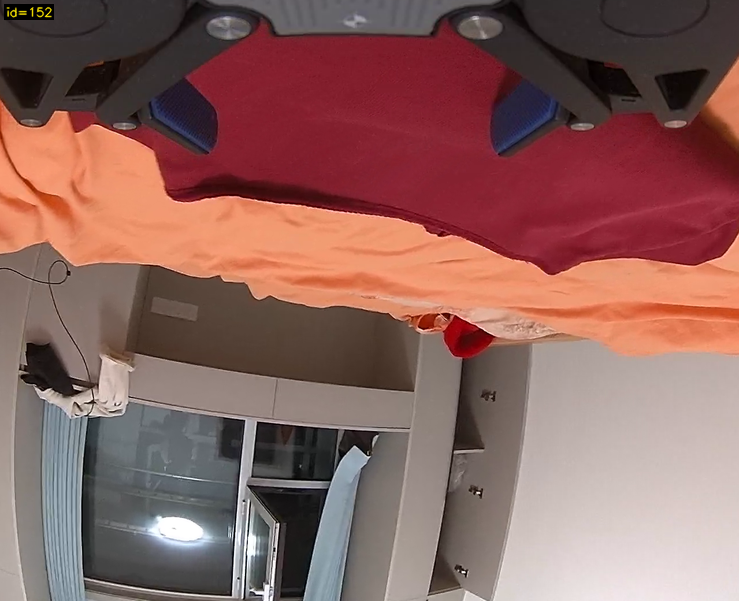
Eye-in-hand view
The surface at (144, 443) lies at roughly 2.25 m from the camera.
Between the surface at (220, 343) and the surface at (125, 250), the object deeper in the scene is the surface at (220, 343).
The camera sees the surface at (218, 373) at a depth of 1.71 m.
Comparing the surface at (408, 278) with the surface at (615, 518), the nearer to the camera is the surface at (408, 278).
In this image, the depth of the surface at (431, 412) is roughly 2.12 m.
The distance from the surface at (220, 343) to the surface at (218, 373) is 0.53 m.
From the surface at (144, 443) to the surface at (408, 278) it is 2.34 m.
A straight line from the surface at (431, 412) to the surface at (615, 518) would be 1.07 m long.
